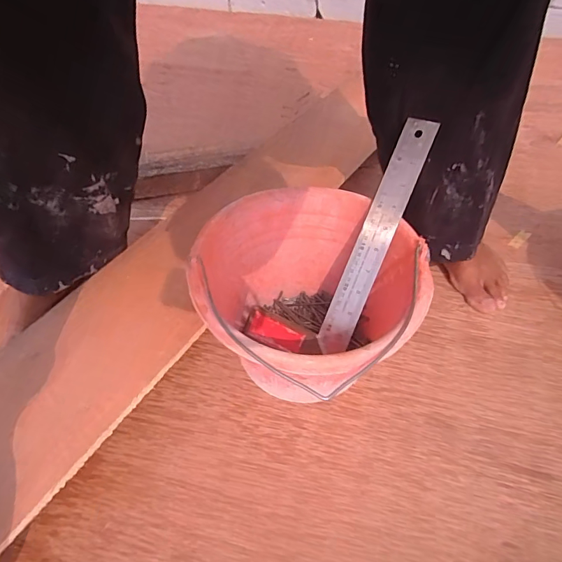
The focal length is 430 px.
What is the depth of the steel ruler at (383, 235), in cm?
48.0
